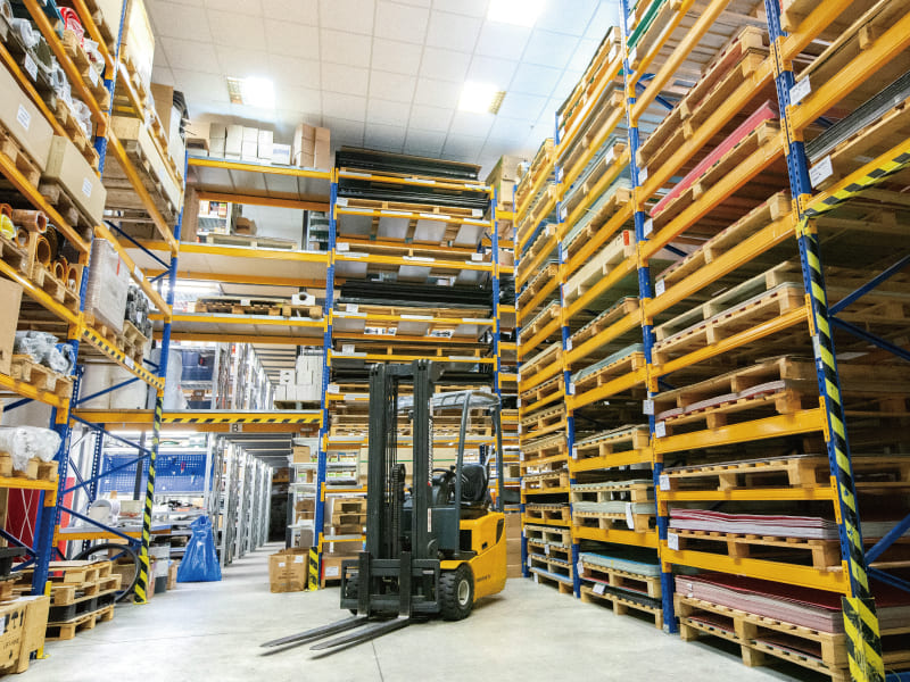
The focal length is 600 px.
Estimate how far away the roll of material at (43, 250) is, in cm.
491.8
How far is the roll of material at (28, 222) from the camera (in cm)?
444.5
